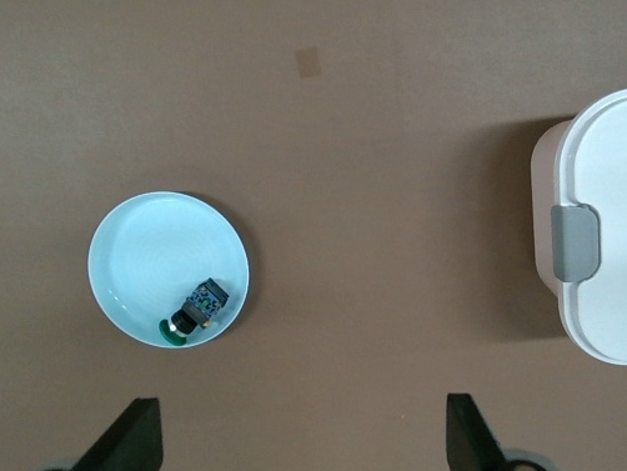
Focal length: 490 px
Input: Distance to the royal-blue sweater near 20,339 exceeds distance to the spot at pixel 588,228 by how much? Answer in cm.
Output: I can't find the royal-blue sweater in this picture.
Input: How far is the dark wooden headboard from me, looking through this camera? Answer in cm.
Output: I'd need a view that shows the dark wooden headboard, and this one doesn't.
Input: Where in the image do you see the blue plate, and how far from the camera (in cm)?
Output: 153,256, 57.5 centimetres
